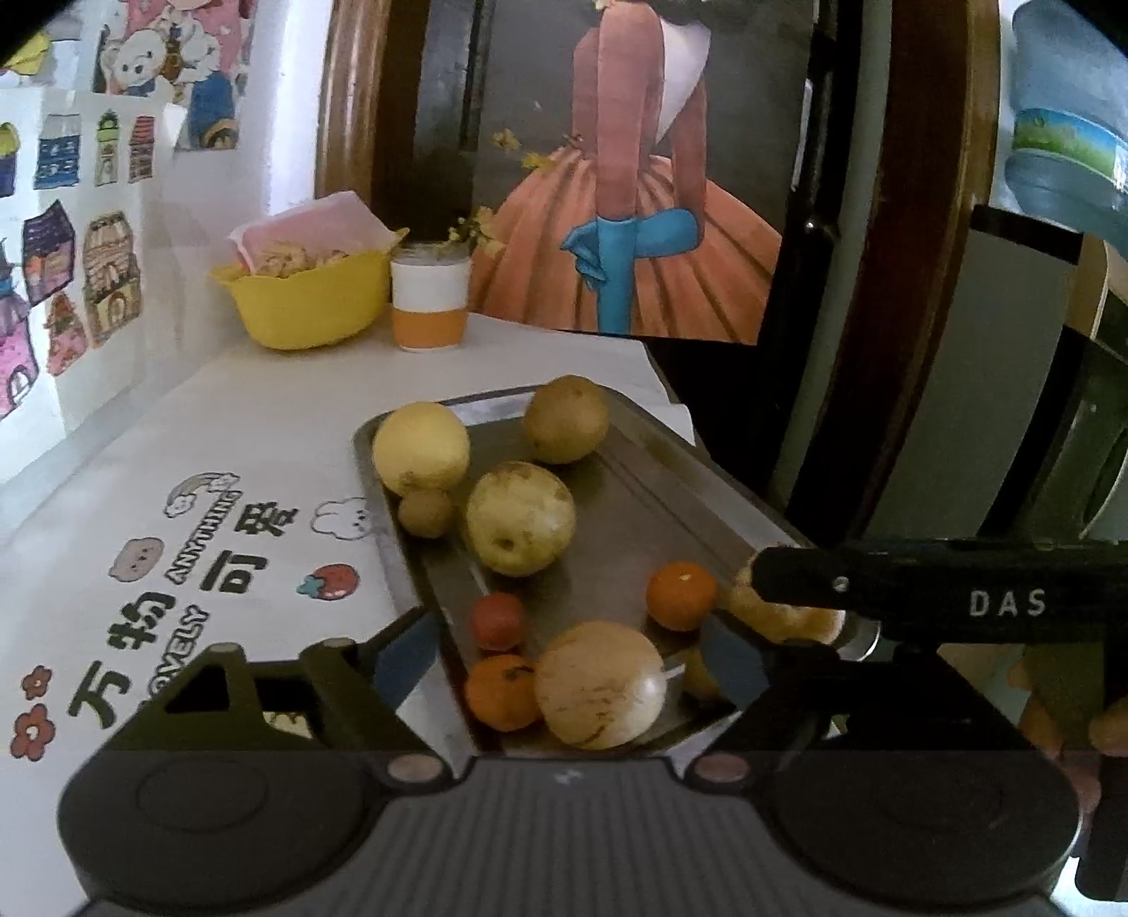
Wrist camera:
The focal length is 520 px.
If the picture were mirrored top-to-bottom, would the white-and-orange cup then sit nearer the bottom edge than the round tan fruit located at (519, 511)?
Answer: Yes.
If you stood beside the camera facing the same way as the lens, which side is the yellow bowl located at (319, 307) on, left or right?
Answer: Left.
